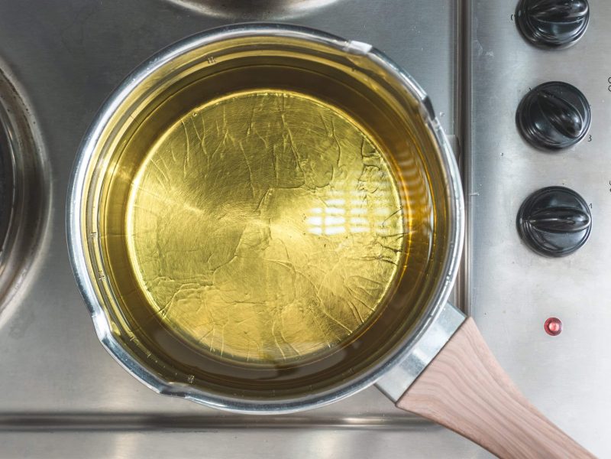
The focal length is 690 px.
Which is nearer in depth, the spot at (331, 161) or the pot rim? -> Of the spot at (331, 161) and the pot rim, the camera is closer to the pot rim.
Range to the silver pot? -> Seen from the camera, the silver pot lies at a depth of 0.351 metres.
What distance is the black control knob at pixel (554, 221) from the camera at? -> From the viewpoint of this photo, the black control knob at pixel (554, 221) is 0.349 metres away.
Could you work out the distance between the black control knob at pixel (554, 221) and the pot rim at pixel (271, 402)? -> The black control knob at pixel (554, 221) and the pot rim at pixel (271, 402) are 0.169 metres apart.
